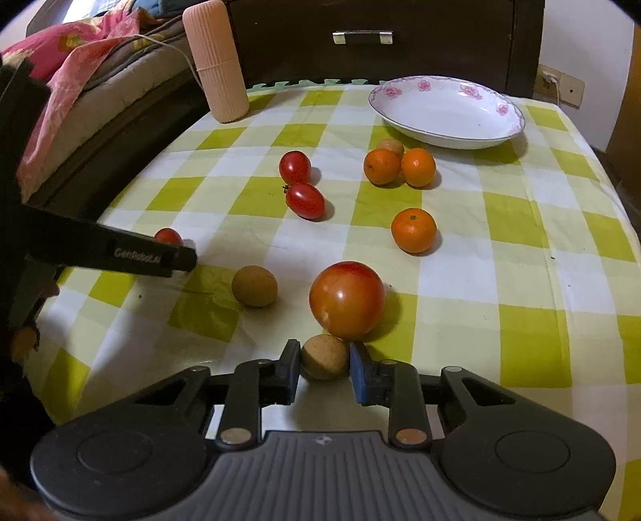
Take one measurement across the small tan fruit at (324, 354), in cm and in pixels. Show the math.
Real size ~ 2.6 cm
Edge pixels: (324, 333), (324, 381)
Apparent size = 381 - 333 = 48 px
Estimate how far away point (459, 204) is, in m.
0.23
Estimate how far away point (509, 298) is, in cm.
17.6
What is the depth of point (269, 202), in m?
0.26
